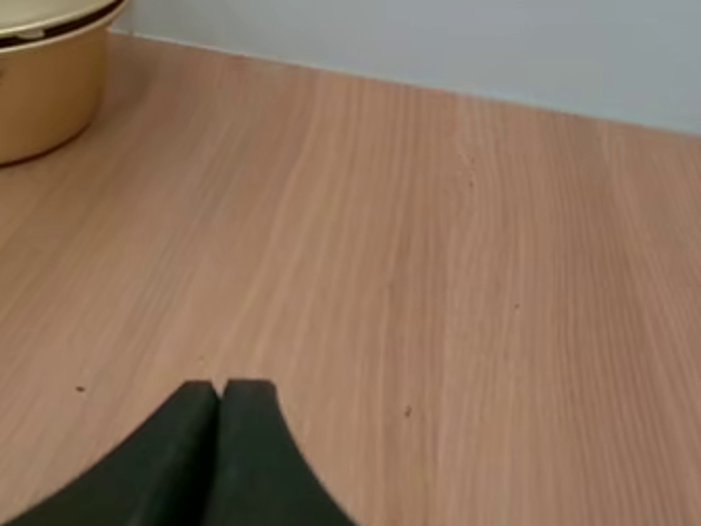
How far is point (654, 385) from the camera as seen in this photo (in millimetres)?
315

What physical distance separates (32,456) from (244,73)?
276 millimetres

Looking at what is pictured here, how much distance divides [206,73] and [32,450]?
0.27 meters

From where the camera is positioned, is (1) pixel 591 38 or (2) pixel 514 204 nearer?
(2) pixel 514 204

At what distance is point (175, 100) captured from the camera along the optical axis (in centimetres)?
43.2

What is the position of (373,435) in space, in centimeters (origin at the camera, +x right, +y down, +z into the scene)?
(0.7, 5.8, 27.8)

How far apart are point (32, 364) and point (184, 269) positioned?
0.07 metres

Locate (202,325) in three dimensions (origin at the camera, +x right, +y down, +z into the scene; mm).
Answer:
(-56, 23, 306)

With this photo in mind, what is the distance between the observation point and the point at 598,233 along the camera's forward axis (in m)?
0.39

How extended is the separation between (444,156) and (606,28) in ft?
0.40

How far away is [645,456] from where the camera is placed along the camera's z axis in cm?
28.9

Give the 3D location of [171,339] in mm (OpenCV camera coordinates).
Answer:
(-66, 28, 298)

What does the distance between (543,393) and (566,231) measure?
108mm

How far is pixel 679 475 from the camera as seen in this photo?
0.933ft

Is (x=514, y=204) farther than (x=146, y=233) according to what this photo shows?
Yes

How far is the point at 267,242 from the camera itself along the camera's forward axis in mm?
349

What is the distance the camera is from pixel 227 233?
350 mm

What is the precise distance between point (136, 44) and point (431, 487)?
33.2 cm

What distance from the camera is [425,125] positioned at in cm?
44.6

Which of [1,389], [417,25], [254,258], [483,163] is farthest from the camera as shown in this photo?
[417,25]

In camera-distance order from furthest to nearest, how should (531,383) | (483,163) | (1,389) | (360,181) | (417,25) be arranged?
(417,25) > (483,163) > (360,181) > (531,383) > (1,389)

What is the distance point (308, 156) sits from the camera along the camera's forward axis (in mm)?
405

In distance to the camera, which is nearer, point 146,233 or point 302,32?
point 146,233
